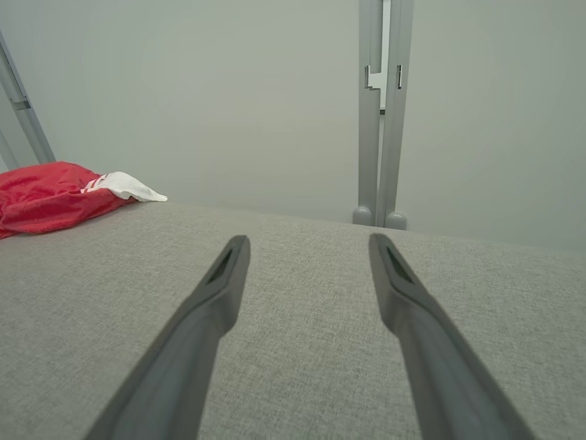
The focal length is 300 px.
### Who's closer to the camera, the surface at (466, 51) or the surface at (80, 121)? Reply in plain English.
Should be the surface at (466, 51).

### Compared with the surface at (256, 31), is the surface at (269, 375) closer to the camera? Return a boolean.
true

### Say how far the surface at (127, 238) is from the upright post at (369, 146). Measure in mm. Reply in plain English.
I get 428 mm.

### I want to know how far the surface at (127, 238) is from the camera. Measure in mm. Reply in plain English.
I'd estimate 324 mm.

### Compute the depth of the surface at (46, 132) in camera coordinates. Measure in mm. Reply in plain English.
That's 916 mm.

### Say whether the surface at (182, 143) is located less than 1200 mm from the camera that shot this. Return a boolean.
true

